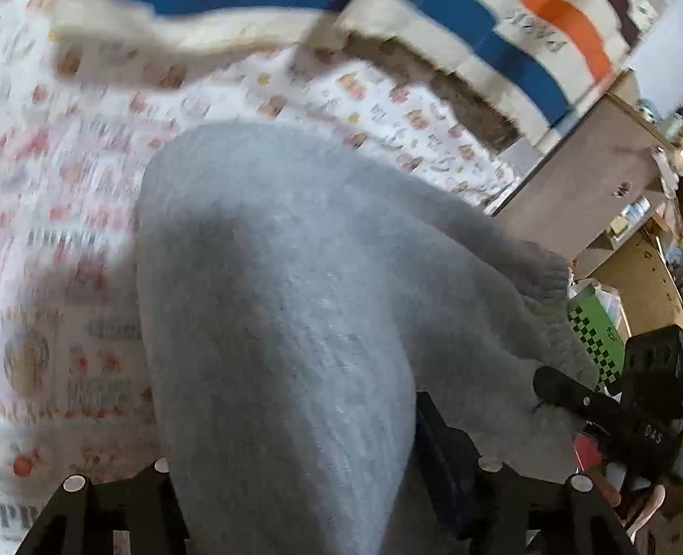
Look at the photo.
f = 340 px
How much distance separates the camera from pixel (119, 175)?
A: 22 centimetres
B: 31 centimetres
A
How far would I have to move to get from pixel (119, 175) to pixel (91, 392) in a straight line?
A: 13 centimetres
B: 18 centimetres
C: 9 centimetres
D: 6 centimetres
B
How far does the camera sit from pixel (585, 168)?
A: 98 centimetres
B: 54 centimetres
B
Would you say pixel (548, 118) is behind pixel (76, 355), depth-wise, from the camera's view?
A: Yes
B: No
A
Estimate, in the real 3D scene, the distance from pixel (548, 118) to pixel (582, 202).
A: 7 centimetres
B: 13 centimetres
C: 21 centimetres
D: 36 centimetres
C
